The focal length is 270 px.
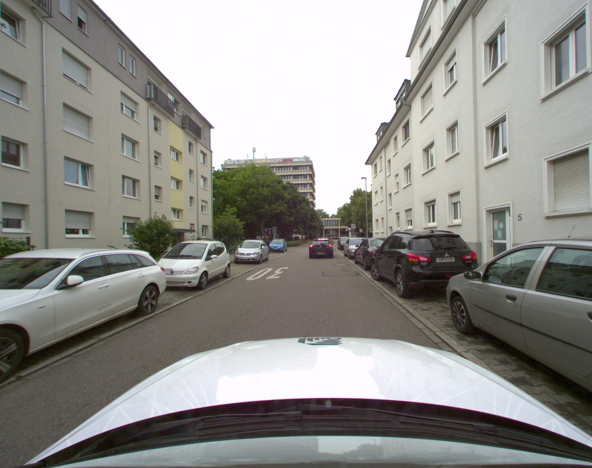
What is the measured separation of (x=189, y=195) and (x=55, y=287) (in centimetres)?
2506

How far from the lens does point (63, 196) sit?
14.6m

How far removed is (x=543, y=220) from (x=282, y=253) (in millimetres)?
22829

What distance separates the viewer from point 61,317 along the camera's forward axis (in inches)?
161

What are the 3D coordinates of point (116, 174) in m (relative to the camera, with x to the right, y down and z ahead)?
(-11.50, -3.77, 18.25)

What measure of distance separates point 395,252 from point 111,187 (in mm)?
18202

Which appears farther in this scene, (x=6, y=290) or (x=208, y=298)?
(x=208, y=298)

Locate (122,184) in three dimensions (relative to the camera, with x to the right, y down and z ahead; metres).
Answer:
(-11.66, -3.28, 19.14)

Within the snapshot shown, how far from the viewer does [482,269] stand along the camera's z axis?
3.48m

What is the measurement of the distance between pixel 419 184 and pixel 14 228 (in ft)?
69.3

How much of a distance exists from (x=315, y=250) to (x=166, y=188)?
46.8ft

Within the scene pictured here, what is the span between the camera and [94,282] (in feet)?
15.7

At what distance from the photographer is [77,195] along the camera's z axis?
15356 millimetres

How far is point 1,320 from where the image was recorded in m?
3.38

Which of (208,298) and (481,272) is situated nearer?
(481,272)

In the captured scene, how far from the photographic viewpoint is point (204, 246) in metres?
10.3

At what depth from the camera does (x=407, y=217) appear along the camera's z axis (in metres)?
19.1

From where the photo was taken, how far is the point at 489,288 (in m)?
3.17

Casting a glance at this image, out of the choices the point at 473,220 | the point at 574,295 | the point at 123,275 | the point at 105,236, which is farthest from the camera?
the point at 105,236

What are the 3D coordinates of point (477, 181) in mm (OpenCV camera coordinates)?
(7070, -2030, 9871)

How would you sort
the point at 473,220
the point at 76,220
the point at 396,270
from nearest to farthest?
the point at 396,270
the point at 473,220
the point at 76,220

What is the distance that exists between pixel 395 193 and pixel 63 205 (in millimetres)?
21240

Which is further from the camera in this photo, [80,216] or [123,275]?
[80,216]
